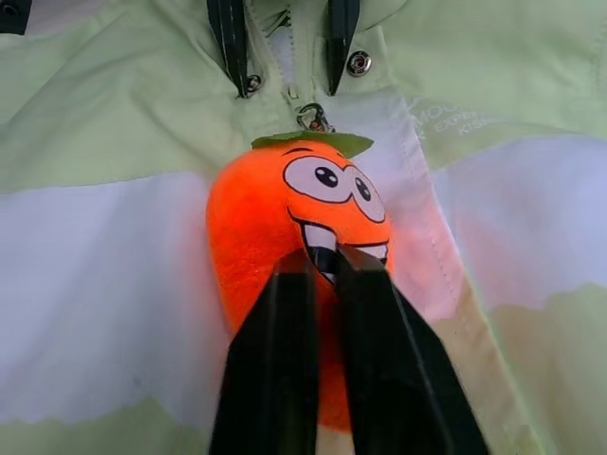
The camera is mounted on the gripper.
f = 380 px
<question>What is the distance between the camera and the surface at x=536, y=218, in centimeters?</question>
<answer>11.7 centimeters from the camera.</answer>
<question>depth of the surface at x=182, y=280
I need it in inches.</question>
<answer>4.5 inches or so.</answer>
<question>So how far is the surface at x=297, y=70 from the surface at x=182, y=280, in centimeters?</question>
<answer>About 11.5 centimeters.</answer>
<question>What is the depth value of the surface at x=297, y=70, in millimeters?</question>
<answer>Roughly 176 millimeters from the viewpoint.</answer>
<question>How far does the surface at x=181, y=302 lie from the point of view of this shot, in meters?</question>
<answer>0.111 meters or so.</answer>
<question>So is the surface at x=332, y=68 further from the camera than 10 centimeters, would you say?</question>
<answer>Yes.</answer>
